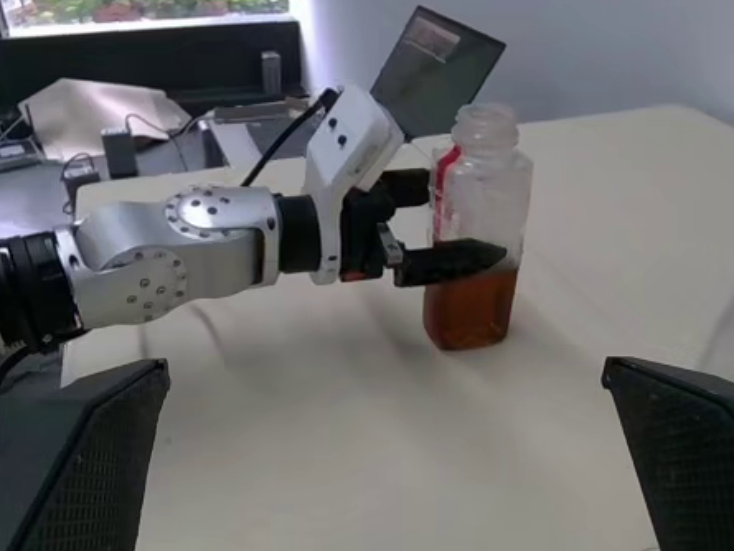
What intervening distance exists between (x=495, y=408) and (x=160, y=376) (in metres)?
0.320

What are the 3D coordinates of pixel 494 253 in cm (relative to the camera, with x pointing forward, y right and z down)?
(40.3, 7.7, -1.3)

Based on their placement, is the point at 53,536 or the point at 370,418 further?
the point at 370,418

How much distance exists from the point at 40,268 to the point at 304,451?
0.173m

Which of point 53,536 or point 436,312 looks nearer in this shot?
point 53,536

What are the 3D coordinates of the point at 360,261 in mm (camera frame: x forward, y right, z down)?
(388, -4, -7)

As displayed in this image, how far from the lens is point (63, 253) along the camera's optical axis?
33.5 centimetres

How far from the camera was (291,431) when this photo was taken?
37.2cm

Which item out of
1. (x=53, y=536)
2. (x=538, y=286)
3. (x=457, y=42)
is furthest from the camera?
(x=457, y=42)

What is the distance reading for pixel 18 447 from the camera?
6.7cm

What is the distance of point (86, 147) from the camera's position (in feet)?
5.004

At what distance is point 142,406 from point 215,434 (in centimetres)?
29.5

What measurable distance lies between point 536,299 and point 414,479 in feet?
0.634

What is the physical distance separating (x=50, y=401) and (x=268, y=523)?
26.7 cm

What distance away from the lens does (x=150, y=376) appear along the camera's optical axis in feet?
0.306

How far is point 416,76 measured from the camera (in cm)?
95.8

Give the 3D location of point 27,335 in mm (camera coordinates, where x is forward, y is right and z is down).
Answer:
(330, -179, 32)

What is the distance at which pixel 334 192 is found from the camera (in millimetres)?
356

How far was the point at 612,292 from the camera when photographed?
0.491 meters

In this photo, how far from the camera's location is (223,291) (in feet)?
1.212

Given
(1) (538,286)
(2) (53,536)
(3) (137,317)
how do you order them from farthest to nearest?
(1) (538,286) → (3) (137,317) → (2) (53,536)

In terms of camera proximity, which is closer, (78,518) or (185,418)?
(78,518)

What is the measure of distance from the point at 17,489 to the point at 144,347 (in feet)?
1.284
